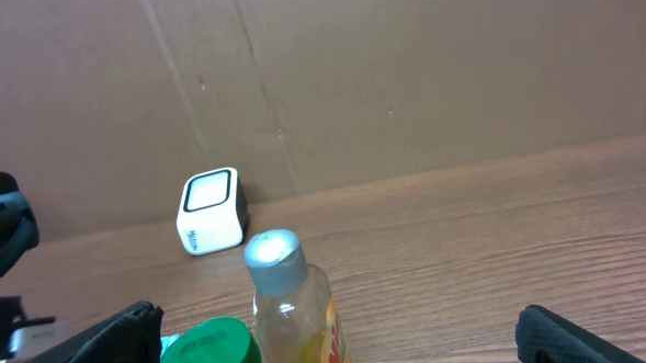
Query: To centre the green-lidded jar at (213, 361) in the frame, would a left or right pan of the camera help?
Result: left
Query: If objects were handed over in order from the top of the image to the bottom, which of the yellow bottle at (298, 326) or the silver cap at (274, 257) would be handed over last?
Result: the yellow bottle
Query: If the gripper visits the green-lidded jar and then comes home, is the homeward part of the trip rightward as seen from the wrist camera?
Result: yes
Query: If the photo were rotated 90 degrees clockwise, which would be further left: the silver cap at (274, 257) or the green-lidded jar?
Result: the green-lidded jar
